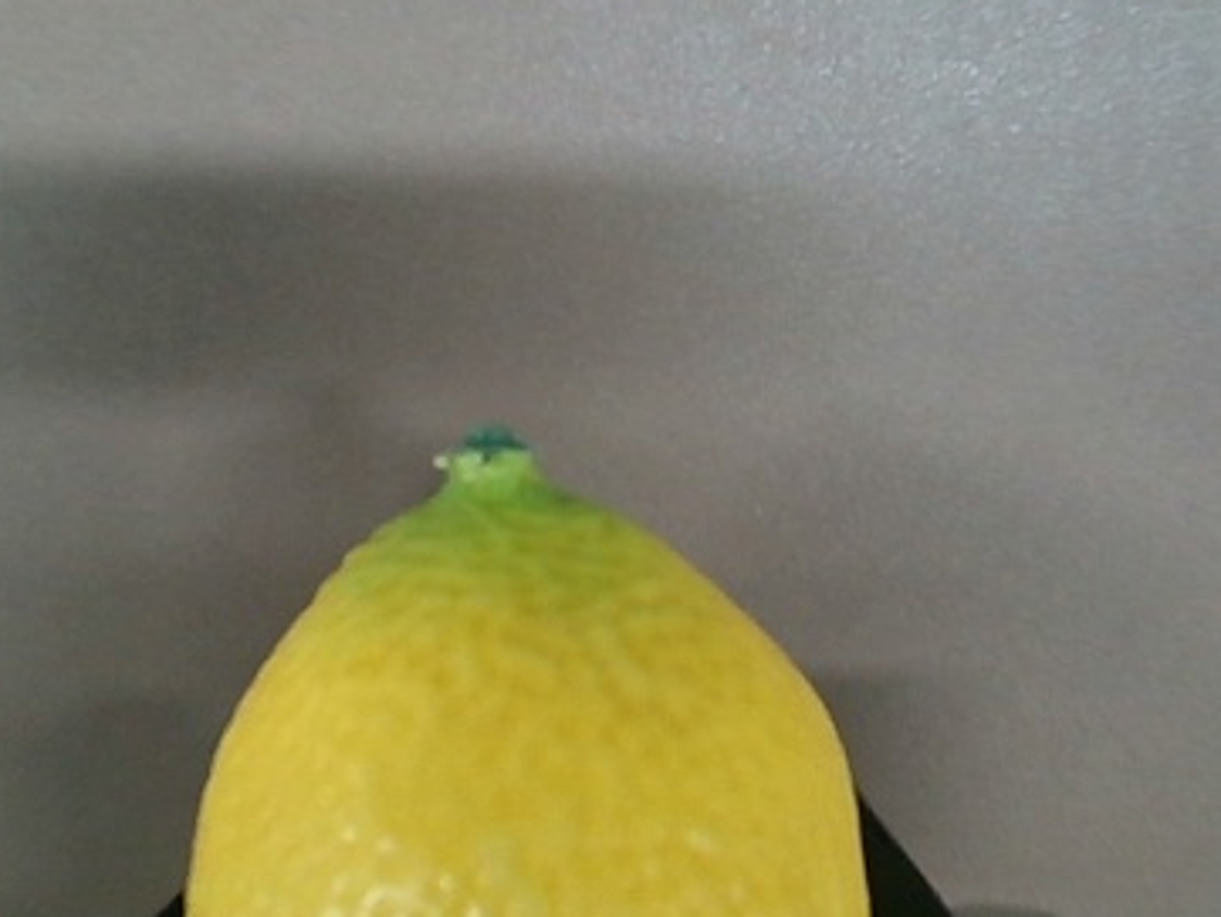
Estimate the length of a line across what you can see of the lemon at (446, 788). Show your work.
Actual size ≈ 5.5 cm
Edges: (208, 788), (850, 788)
Size in the image = 850 − 208 = 642 px
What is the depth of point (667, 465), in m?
0.18
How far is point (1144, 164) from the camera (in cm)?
17.5
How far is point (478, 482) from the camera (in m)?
0.12
